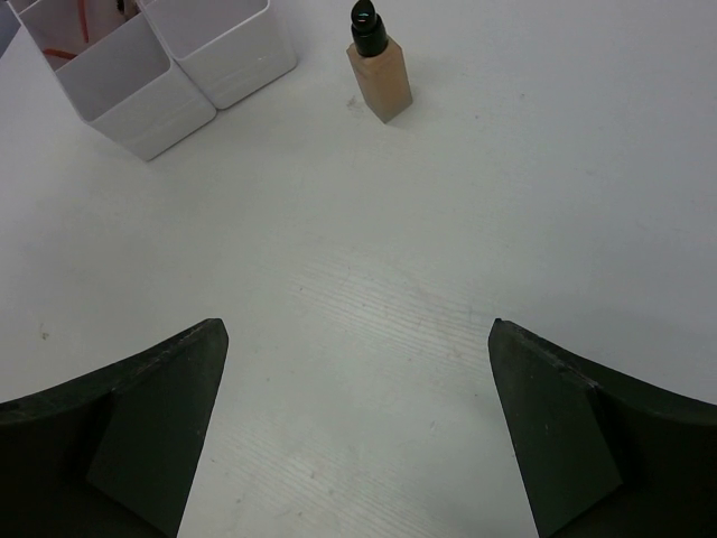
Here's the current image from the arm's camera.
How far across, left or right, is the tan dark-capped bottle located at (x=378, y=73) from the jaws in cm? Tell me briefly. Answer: Probably 1.5 cm right.
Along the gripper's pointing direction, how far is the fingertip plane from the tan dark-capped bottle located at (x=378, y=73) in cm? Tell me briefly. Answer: 23.8 cm.
